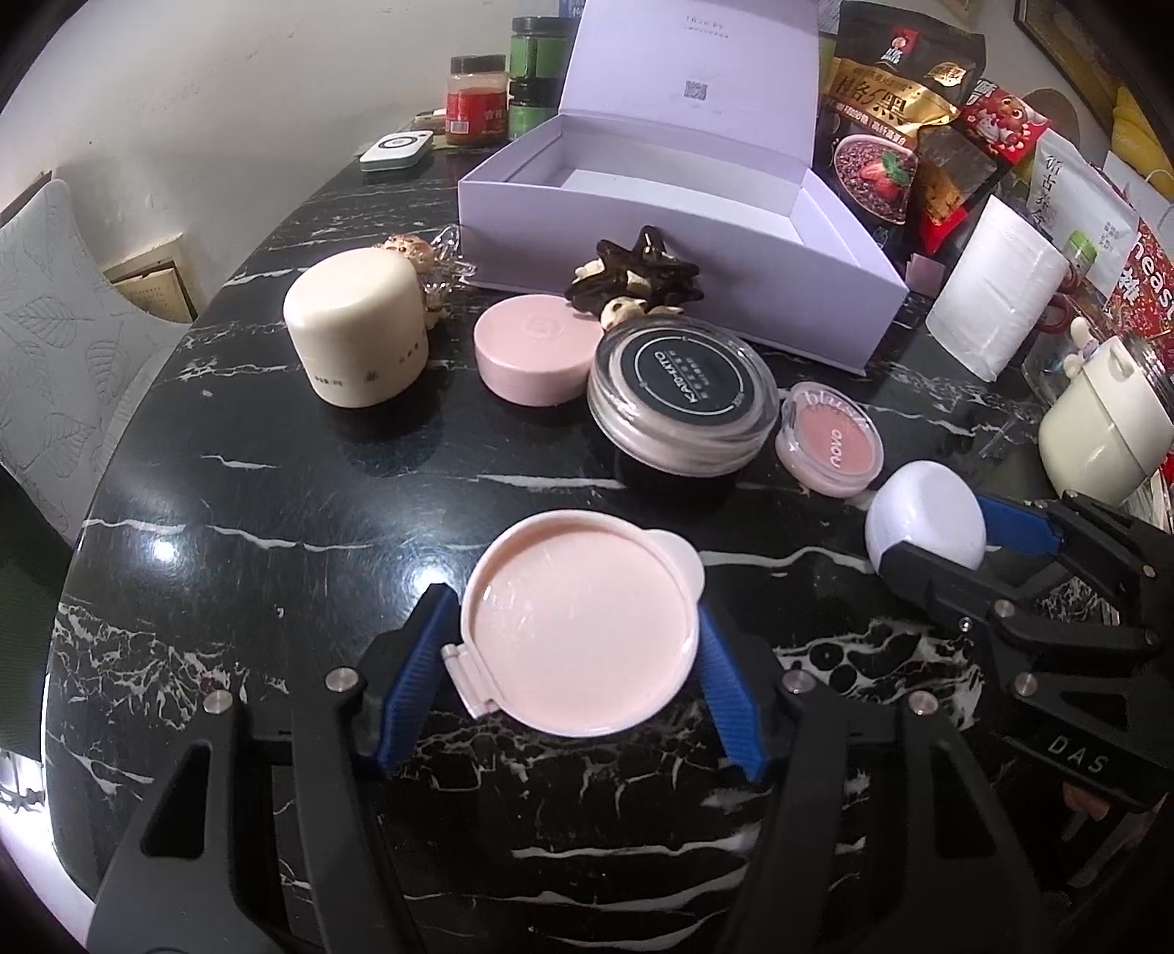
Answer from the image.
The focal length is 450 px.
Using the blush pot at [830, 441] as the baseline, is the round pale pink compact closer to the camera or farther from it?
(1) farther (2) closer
(2) closer
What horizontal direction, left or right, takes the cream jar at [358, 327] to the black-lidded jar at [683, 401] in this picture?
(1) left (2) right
(2) right
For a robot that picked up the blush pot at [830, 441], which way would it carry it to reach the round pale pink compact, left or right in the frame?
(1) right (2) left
(2) left
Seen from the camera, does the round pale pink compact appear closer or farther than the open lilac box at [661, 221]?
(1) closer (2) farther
(1) closer
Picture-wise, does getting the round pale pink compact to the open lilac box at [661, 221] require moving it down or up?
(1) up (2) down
(1) up
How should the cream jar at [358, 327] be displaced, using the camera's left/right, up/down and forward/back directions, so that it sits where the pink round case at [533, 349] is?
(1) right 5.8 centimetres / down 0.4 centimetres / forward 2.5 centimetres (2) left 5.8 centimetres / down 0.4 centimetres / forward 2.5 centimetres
(1) right 5.8 centimetres / down 0.4 centimetres / forward 2.5 centimetres
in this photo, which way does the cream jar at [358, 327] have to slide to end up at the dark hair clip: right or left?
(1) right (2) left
(1) right
